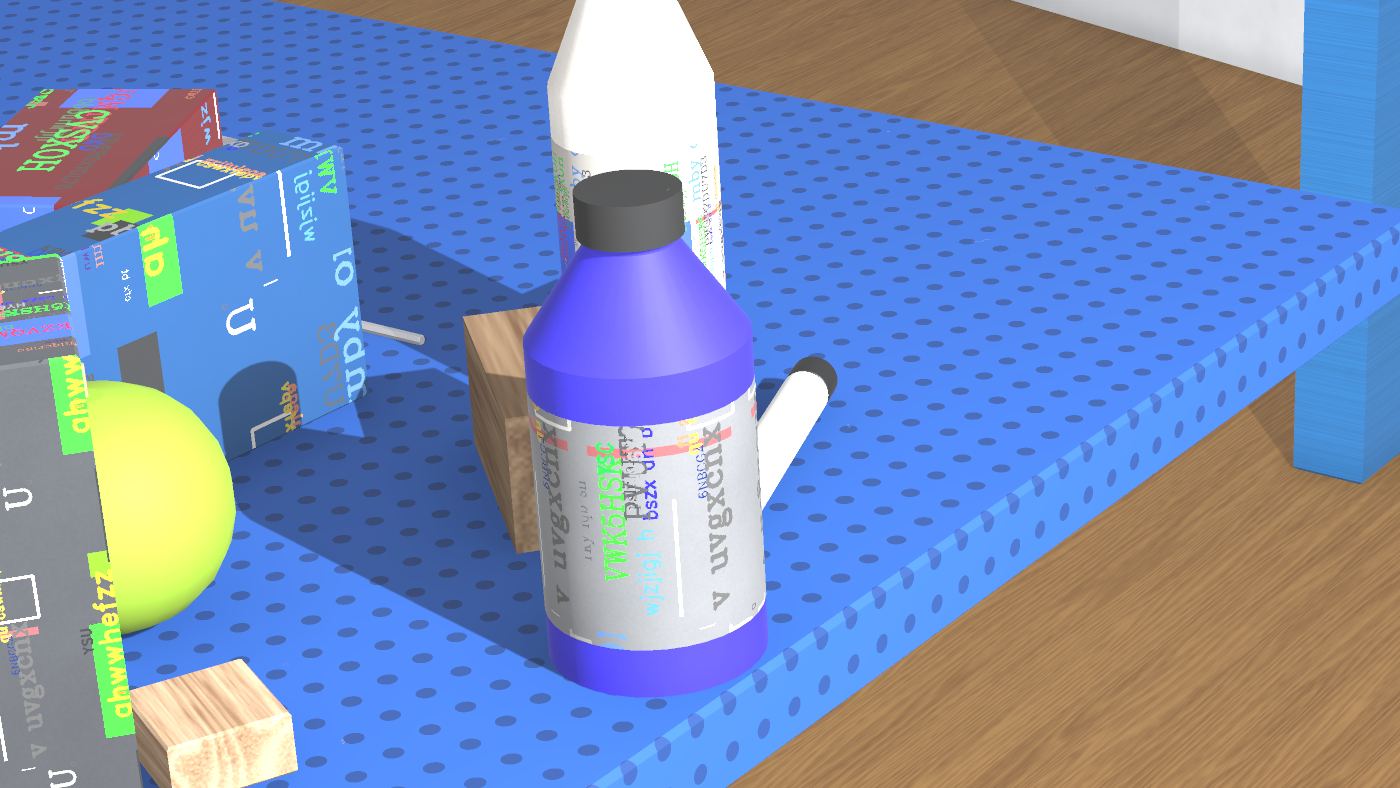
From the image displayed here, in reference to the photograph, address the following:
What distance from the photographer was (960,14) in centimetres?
427.7

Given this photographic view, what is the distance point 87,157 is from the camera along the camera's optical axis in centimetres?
108.4

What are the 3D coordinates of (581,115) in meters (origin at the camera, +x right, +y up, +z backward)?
(-0.038, 0.088, -0.981)

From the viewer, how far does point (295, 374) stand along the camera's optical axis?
1.045 meters

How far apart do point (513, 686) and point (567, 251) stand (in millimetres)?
185

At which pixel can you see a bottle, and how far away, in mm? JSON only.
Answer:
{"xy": [645, 453], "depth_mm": 838}

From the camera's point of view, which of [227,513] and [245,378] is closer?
[227,513]

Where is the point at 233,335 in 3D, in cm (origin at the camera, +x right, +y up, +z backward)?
(-15.4, 1.9, -101.8)

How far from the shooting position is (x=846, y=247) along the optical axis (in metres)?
1.180

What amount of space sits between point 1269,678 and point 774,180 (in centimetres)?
139.4

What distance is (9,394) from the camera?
64.9 cm

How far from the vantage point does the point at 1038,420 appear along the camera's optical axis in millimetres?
1025

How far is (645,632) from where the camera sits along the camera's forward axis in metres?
0.860

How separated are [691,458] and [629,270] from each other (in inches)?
2.13

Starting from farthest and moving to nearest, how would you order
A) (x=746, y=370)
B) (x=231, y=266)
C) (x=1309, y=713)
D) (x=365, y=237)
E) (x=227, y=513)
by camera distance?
(x=1309, y=713) > (x=365, y=237) > (x=231, y=266) > (x=227, y=513) > (x=746, y=370)

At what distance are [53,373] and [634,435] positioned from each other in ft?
0.723

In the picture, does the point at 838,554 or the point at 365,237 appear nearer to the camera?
the point at 838,554

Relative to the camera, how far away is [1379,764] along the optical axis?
240.4cm
